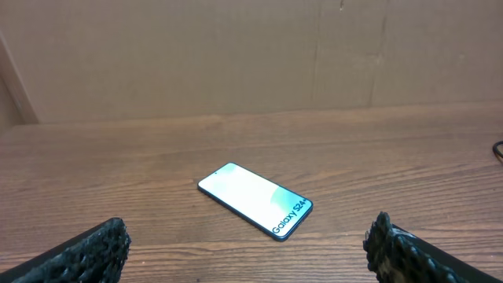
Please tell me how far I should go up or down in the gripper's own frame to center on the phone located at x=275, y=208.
5.9 in down
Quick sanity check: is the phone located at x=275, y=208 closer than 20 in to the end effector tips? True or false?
true
